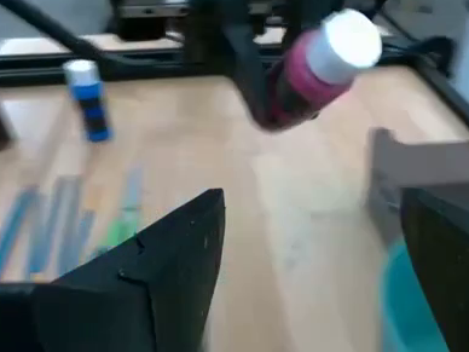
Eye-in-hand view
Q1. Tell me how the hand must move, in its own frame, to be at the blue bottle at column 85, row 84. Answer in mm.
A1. 228 millimeters to the left, 43 millimeters down and 339 millimeters forward

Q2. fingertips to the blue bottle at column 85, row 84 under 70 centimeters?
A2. yes

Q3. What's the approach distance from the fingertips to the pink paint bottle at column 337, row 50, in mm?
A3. 64 millimeters

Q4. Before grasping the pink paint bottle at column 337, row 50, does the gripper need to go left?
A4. no

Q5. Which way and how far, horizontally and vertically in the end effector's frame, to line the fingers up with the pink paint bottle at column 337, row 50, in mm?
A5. 15 millimeters to the right and 33 millimeters up

